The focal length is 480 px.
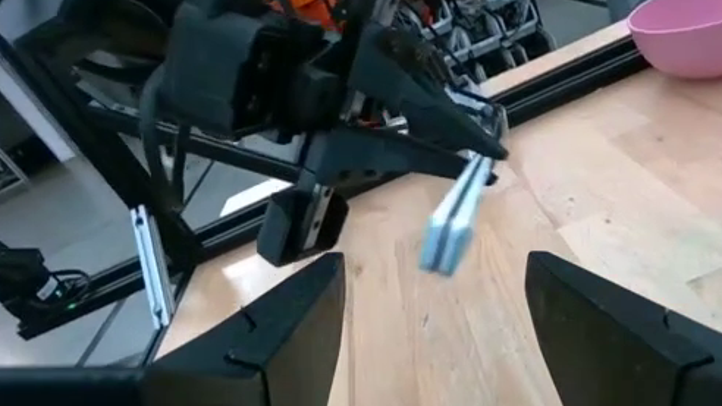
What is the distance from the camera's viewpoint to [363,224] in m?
0.542

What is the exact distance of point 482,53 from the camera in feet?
6.795

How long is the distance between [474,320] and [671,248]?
14.7 centimetres

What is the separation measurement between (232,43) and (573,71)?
517mm

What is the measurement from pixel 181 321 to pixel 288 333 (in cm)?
52.9

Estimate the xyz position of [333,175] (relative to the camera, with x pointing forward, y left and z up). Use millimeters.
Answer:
(227, 12, 13)

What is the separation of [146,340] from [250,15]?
472 mm

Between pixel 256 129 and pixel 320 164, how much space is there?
3.5 cm

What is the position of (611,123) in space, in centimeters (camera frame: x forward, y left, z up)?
(47.7, -26.1, 8.2)

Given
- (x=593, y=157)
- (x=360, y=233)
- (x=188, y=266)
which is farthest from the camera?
(x=188, y=266)

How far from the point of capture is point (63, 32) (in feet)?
0.649

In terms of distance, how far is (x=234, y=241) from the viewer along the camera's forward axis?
0.641 meters

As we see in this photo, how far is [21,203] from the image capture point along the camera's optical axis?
18.271ft

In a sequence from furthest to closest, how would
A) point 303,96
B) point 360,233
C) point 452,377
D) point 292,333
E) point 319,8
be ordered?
point 319,8 > point 360,233 > point 452,377 > point 303,96 > point 292,333

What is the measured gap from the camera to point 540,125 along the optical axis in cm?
54.1

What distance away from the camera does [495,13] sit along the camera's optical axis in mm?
2011

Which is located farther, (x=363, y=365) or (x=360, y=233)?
(x=360, y=233)

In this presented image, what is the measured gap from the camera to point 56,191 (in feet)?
18.020

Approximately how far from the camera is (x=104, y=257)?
10.637 feet

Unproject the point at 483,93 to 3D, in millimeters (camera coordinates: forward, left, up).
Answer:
(659, -174, 156)

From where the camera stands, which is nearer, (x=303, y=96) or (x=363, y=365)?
(x=303, y=96)

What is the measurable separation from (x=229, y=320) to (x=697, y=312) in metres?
0.302

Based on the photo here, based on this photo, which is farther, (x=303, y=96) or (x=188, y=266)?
(x=188, y=266)
